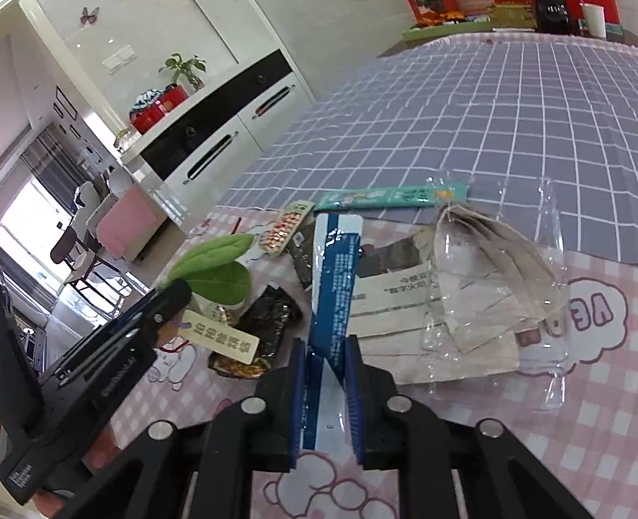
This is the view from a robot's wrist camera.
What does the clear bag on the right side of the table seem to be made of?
Transparent plastic

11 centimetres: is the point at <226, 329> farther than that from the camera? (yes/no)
yes

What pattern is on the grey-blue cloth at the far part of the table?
A grid of white lines

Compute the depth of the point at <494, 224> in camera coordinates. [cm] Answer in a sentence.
I'd say 15.2 centimetres.

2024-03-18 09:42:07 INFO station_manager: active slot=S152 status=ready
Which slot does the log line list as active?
The active slot is S152.

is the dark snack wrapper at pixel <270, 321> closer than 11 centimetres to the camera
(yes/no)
no

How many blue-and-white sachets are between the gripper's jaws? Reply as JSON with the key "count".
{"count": 1}

